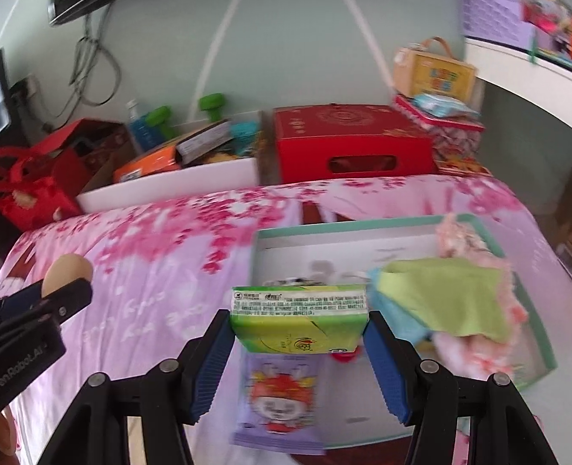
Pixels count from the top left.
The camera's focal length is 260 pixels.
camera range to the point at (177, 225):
38 centimetres
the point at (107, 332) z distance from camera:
24 centimetres
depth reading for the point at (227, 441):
16 centimetres
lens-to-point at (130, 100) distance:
59 centimetres
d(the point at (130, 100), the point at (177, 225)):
52 centimetres
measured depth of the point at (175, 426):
5 centimetres
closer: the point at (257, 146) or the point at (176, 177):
the point at (176, 177)
